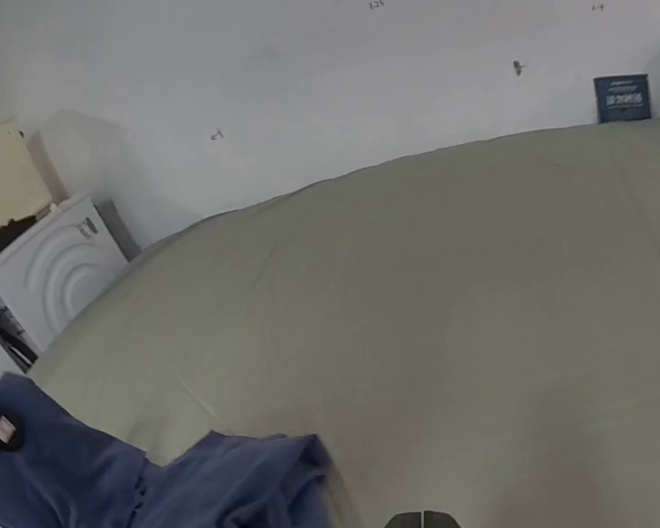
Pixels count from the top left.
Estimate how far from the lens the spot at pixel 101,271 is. ~1456 millimetres
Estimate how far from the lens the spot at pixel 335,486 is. ~294 millimetres
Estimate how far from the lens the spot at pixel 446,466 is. ~269 millimetres
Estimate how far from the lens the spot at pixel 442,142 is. ~1168 millimetres
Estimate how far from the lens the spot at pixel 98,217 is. ~1502 millimetres
